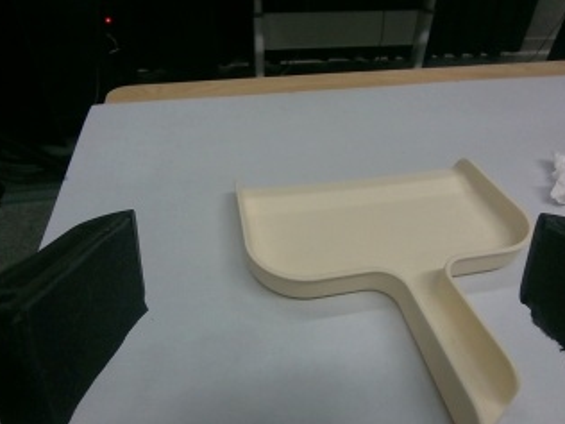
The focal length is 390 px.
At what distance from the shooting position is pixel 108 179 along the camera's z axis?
29.2cm

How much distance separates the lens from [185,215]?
0.858 ft

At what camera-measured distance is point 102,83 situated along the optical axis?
1307mm

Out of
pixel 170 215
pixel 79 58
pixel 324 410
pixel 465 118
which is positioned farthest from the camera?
pixel 79 58

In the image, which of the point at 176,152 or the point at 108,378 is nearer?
the point at 108,378

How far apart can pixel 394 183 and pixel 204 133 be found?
171 mm

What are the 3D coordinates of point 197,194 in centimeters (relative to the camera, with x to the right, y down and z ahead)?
(-6.0, -1.3, 27.8)

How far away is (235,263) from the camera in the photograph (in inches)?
8.96

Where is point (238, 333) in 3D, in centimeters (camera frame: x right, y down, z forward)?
(-2.1, 6.0, 19.3)

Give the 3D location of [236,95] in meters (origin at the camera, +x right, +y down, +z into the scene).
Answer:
(-0.052, -0.134, 0.451)

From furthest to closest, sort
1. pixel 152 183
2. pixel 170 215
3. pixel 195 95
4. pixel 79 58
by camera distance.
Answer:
pixel 79 58
pixel 195 95
pixel 152 183
pixel 170 215

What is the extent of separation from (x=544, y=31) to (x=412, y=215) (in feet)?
8.65

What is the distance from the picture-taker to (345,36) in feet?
5.53

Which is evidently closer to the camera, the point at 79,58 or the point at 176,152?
the point at 176,152

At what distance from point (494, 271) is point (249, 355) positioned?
149 millimetres

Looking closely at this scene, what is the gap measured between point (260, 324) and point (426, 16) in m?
1.79

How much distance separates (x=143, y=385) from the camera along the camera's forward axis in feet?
0.57

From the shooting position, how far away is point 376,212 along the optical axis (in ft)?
0.86

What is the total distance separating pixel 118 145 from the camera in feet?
1.08

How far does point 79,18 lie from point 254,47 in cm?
68.7

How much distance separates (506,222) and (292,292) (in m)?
0.15

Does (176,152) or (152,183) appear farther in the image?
(176,152)

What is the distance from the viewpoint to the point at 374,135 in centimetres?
34.7
